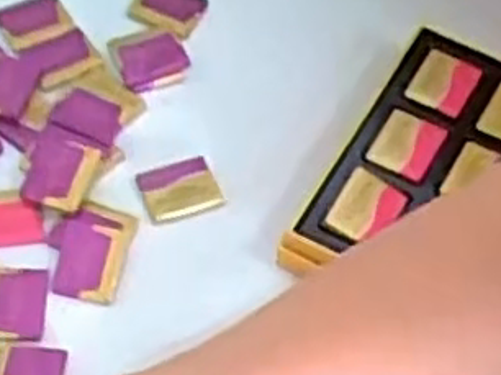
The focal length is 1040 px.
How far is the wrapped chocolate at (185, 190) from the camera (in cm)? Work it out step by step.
Opposite edges: (142, 203), (217, 180)
True size ~ 4.2 cm
Size in the image = sqrt((217 - 142)**2 + (203 - 180)**2) = 78 px
Depth = focal length * true size / size in the image = 1040 * 4.2 / 78 = 56.0 cm
